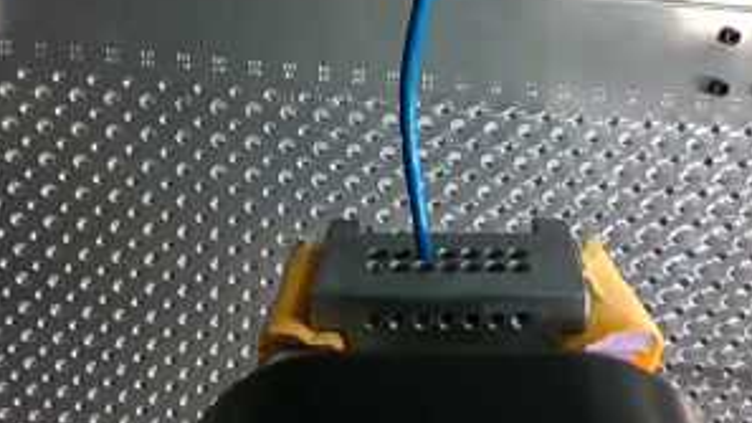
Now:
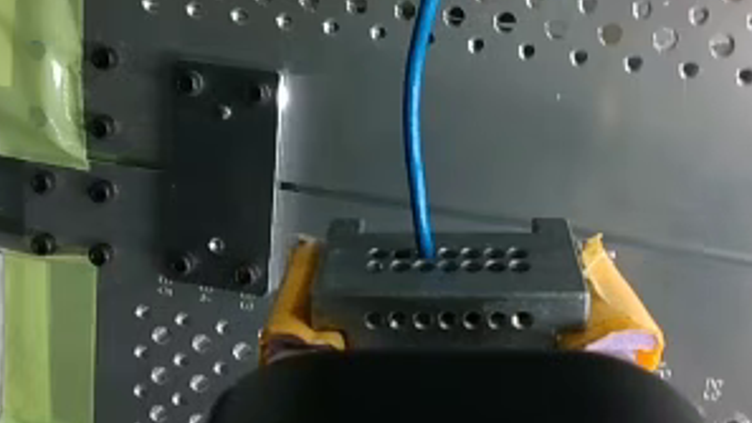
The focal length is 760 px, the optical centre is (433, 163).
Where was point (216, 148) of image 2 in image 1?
out of view
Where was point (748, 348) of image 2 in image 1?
[344, 35]
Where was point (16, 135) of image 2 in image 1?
out of view
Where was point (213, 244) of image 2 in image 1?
out of view
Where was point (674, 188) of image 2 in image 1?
out of view
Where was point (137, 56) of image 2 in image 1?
out of view
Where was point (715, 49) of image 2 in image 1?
out of view
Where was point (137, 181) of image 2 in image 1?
out of view
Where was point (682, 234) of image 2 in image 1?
out of view
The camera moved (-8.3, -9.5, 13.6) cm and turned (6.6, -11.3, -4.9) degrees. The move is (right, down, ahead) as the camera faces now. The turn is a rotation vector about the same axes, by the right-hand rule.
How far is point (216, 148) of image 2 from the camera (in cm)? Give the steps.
Same point in image 1: out of view, so can't triangulate
Depth: about 32.4 cm
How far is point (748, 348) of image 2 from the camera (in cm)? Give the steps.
Same point in image 1: (344, 35)
Lens distortion: small
Corrected for the turn = (344, 35) rotated by (-6.6, 11.3, 4.9) degrees = (502, 123)
Shift in x = 502 - 748 = -246 px
Pixels from centre = 502 - 433 = 69 px
Depth = (focal length * move right - pixels from centre * move ahead) / shift = (760 * (-8.3) - 69 * 13.6) / (-246) = (-6308 - 938.4) / (-246) = -7246.4 / (-246) = 29.5 cm
